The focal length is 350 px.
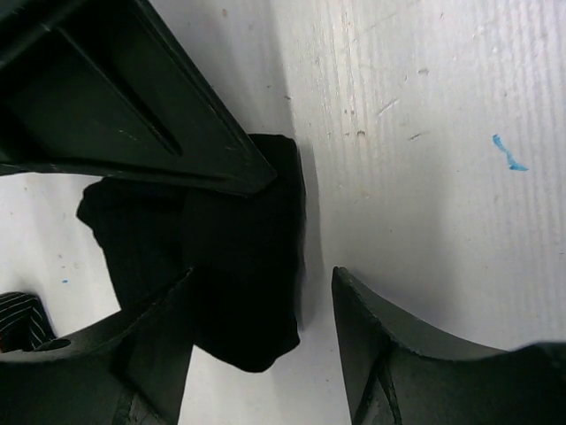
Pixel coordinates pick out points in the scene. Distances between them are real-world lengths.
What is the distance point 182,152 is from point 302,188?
0.178 ft

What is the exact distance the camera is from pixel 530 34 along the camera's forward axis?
4.46 inches

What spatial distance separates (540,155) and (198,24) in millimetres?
153

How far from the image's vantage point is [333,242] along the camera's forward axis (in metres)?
0.153

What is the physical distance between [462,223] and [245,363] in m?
0.111

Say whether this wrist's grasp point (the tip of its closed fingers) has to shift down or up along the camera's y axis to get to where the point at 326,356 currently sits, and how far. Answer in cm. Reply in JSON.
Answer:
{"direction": "down", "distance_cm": 4.3}

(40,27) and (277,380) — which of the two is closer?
(40,27)

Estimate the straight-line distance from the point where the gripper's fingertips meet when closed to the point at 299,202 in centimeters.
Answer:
3.3

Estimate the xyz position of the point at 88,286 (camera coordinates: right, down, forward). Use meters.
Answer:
(-0.132, 0.047, 0.226)

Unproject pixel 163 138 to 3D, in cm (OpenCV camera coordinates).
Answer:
(-4.2, -2.6, 11.6)

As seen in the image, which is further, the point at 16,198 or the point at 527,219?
the point at 16,198

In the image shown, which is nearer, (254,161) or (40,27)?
(40,27)

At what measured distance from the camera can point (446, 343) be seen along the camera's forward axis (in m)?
0.071

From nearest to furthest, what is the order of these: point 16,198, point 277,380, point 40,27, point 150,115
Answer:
point 40,27, point 150,115, point 277,380, point 16,198

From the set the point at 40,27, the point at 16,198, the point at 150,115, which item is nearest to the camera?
the point at 40,27

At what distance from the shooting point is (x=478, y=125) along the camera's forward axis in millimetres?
124

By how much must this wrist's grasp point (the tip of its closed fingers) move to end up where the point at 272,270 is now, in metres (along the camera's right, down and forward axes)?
(0.001, 0.000, 0.002)

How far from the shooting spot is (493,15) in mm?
116

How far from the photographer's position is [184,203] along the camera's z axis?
164 mm

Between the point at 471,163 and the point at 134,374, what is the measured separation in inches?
4.97

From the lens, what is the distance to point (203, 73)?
0.164 meters

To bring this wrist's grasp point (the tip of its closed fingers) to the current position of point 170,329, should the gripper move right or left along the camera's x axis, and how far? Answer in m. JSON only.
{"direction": "left", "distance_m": 0.026}

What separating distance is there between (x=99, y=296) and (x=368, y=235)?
18.1 cm

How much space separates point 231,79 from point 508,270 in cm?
14.1

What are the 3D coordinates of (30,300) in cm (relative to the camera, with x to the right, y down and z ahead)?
(-18.7, 6.2, 24.7)

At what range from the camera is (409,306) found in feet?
0.476

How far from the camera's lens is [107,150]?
11.2cm
